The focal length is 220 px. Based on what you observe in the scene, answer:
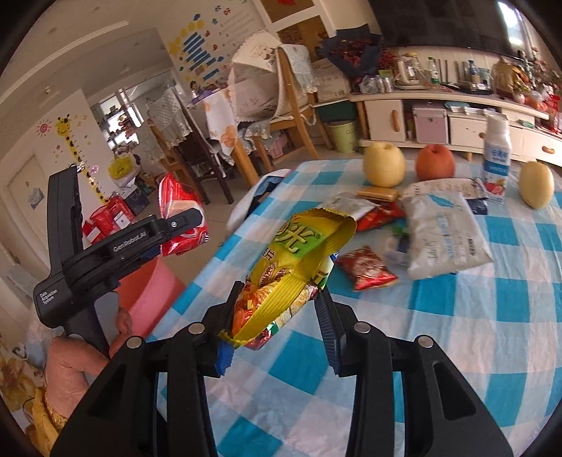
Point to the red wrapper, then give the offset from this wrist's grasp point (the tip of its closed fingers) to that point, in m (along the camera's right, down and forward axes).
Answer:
(194, 239), offset (-0.086, -0.030, 0.067)

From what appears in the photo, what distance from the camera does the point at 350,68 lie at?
41.02 inches

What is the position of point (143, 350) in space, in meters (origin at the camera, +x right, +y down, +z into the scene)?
(-0.051, 0.044, 0.059)

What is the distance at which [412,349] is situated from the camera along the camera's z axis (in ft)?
0.21

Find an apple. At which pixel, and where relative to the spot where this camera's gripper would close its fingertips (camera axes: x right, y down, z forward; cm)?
[435,162], offset (24.1, -14.7, 13.9)

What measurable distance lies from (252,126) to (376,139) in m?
0.87

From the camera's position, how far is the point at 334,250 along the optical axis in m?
0.10

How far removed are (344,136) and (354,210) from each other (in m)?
1.38

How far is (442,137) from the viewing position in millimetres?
942

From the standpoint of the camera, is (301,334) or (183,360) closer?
(183,360)

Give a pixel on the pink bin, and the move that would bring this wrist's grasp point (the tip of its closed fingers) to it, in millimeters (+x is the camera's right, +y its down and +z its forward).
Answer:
[151,292], offset (-213, 60, 166)

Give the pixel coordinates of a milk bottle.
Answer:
[497,158]

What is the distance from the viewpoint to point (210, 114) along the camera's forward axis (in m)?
1.16

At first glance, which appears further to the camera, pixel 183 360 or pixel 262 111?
pixel 262 111

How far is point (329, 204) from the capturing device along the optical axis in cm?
34.5

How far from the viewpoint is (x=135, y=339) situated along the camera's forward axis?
0.06 metres

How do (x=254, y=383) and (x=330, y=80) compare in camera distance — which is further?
(x=330, y=80)

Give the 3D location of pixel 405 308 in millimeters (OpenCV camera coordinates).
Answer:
(128, 79, 190)

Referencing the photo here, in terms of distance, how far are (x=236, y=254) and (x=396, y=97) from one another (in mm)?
1302

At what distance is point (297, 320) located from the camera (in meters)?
0.23

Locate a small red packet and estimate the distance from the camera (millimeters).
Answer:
(369, 269), 218 millimeters

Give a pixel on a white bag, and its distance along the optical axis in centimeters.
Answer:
[446, 232], 17.3 centimeters

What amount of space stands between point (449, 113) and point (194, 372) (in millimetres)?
1473
